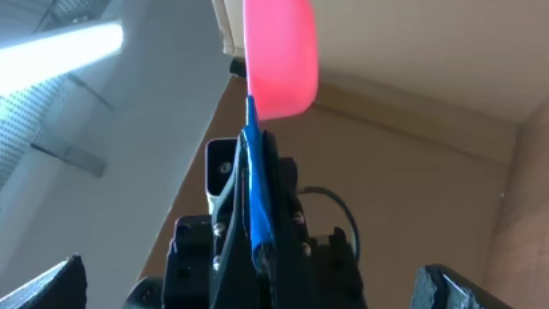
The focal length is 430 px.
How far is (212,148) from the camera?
28.7cm

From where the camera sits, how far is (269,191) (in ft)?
0.586

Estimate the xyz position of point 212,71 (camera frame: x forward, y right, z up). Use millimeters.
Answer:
(2534, -369, 496)

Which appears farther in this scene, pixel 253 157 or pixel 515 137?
pixel 515 137

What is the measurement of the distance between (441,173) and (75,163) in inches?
81.05

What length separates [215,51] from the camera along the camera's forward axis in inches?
101.42

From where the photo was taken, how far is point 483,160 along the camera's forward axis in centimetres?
102.2

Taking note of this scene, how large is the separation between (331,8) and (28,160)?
1.953m

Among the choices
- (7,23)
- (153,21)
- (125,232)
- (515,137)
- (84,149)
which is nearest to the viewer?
(515,137)

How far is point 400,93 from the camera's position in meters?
1.102

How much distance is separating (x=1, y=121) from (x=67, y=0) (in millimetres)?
660

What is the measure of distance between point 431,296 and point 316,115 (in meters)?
1.035

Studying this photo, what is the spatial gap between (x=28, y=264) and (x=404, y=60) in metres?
2.181

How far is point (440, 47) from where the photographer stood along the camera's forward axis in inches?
35.33

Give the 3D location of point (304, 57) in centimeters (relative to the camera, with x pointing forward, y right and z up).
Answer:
(20.5, 1.4, 4.6)

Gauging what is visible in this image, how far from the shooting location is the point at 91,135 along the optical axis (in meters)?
2.468

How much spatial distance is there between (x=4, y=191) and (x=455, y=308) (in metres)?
2.491

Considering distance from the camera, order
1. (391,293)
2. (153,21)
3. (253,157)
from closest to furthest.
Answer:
(253,157) < (391,293) < (153,21)

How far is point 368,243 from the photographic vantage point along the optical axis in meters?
0.993

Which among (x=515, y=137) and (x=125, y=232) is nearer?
(x=515, y=137)

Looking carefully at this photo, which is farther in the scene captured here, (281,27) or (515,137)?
(515,137)

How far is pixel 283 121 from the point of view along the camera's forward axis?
3.680ft

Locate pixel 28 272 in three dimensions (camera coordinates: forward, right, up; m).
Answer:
(2.237, -1.286, -0.617)
